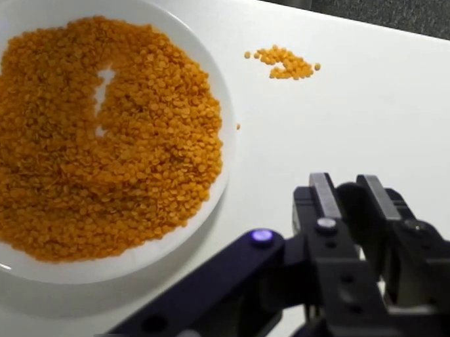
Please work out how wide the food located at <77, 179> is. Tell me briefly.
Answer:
Somewhere near 14.9 centimeters.
